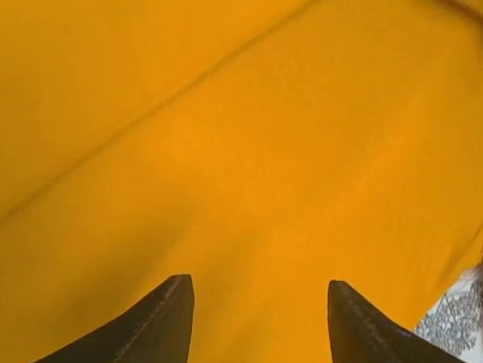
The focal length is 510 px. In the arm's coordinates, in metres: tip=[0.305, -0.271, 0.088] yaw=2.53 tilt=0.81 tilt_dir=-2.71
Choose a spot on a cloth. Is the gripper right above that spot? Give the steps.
Cloth: pixel (80, 135)
Where the gripper would land: (187, 245)
Offset right in the image ≈ -0.039 m
Offset up in the image ≈ 0.043 m
Image right, in the arm's axes = (cos(yaw), sin(yaw)) = (cos(2.53), sin(2.53)) = (-0.819, 0.574)
Image up, in the arm's axes = (-sin(yaw), cos(yaw)) = (-0.574, -0.819)
Move = offset right × image right + offset up × image up = -0.039 × (-0.819, 0.574) + 0.043 × (-0.574, -0.819) = (0.007, -0.058) m
Goal = tip + move = (0.305, -0.271) + (0.007, -0.058) = (0.312, -0.329) m
Length of the move = √(0.007² + (-0.058)²) = 0.058 m
Lined up (within 0.02 m)? 0.058 ≥ 0.02, so no
